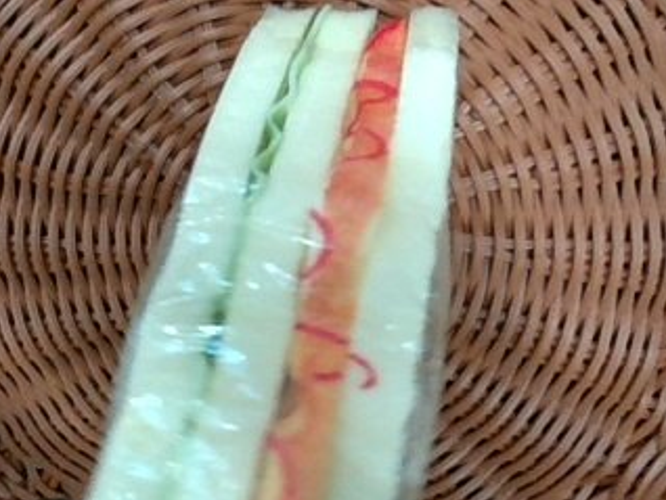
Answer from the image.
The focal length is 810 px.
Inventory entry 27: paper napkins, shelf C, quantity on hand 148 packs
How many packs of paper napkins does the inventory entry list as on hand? The entry lists 148 packs of paper napkins on hand.
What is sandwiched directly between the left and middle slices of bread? A thin green, leafy-looking layer.
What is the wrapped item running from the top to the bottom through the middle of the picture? A sandwich in clear plastic wrap.
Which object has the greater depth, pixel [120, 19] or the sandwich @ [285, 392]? The more distant is pixel [120, 19].
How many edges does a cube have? A cube has twelve edges.
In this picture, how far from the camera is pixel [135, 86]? Looks like 21.5 cm.
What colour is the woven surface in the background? The woven surface is brown.
